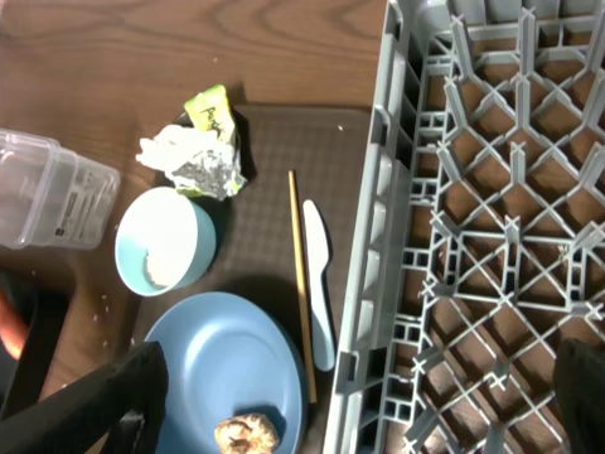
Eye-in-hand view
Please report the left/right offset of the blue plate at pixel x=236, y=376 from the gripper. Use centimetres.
left by 13.5 cm
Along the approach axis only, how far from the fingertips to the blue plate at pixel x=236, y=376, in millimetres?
252 mm
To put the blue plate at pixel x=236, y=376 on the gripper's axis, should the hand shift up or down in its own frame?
down
